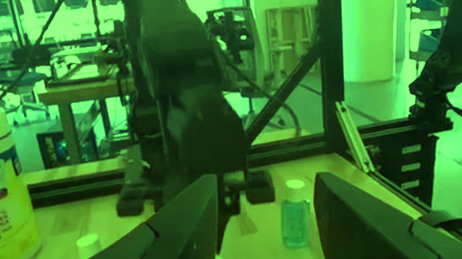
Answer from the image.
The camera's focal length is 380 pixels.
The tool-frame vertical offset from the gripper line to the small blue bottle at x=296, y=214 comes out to 22 centimetres down.
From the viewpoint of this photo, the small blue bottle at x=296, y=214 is 48 centimetres away.
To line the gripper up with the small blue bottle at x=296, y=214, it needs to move 7 centimetres right.
